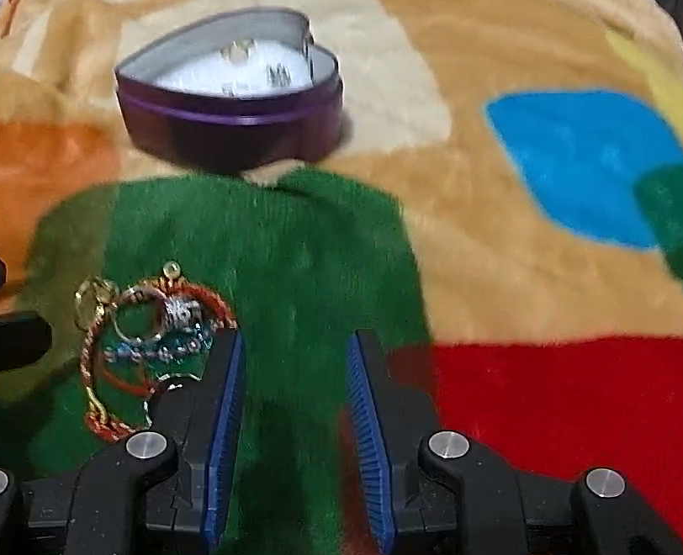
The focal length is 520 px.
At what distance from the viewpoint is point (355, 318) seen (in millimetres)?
166

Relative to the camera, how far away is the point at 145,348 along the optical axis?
160 mm

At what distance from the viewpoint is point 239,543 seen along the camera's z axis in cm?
12.7

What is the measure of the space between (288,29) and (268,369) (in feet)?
0.558

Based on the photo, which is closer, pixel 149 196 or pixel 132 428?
pixel 132 428

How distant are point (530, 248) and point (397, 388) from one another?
0.097m

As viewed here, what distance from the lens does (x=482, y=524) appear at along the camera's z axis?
6.6cm

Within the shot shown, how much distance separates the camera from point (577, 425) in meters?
0.139

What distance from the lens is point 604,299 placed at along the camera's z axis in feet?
0.524

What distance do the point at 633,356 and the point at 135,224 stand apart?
0.616 feet

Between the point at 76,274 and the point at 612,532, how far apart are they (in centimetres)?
18.5

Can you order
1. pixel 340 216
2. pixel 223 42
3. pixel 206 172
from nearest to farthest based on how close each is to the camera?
pixel 340 216 → pixel 206 172 → pixel 223 42

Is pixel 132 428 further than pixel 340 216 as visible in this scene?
No

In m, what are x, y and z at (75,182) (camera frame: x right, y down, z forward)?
(-0.117, -0.040, 0.206)

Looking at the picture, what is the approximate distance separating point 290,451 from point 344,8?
0.824 feet

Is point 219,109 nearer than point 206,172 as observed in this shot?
Yes

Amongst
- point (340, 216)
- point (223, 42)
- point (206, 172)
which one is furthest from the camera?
point (223, 42)

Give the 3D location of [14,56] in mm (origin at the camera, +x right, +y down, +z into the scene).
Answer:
(-205, -136, 259)

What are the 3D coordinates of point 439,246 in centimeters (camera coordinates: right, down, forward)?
(3.3, -1.0, 17.2)

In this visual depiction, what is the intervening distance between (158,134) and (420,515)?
18.6 centimetres

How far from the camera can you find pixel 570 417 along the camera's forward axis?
14.1 cm

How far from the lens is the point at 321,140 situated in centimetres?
20.3

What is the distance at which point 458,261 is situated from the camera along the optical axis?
0.169 meters
